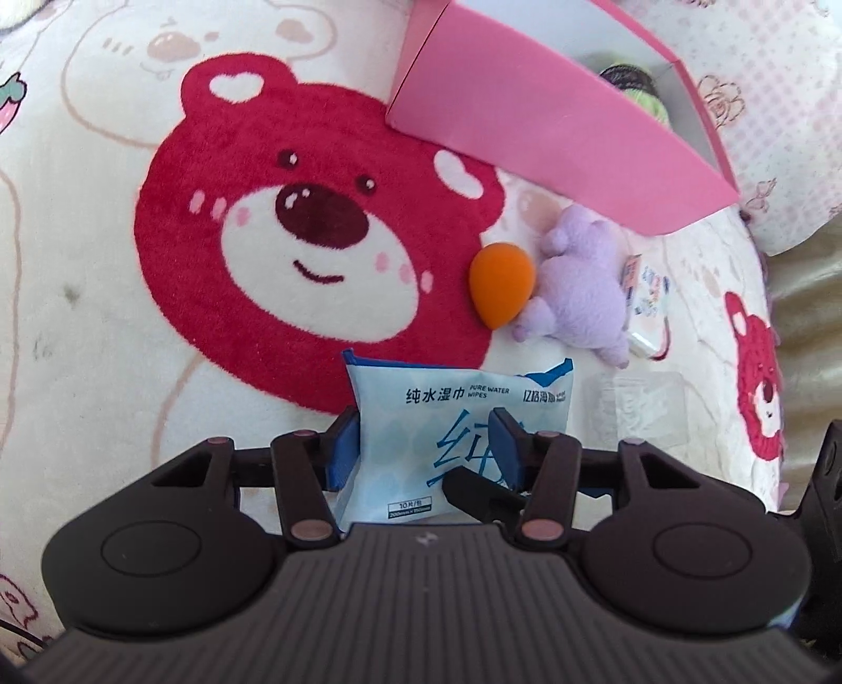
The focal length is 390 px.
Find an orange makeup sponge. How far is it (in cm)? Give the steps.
Location: (500, 282)
Endpoints: (487, 245), (516, 315)
Size in the image = √((516 - 487)² + (315 - 245)²) = 76 px
Actual size ≈ 4.5 cm
Depth = focal length · actual size / size in the image = 390 · 4.5 / 76 = 23.1 cm
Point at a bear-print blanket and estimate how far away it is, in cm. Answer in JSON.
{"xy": [158, 316], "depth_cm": 16.0}
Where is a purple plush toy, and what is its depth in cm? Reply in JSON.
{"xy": [579, 295], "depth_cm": 23.3}
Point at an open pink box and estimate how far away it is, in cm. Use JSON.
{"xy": [527, 116], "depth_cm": 21.9}
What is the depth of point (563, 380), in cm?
17.0
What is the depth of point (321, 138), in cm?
22.3
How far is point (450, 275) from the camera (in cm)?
23.7
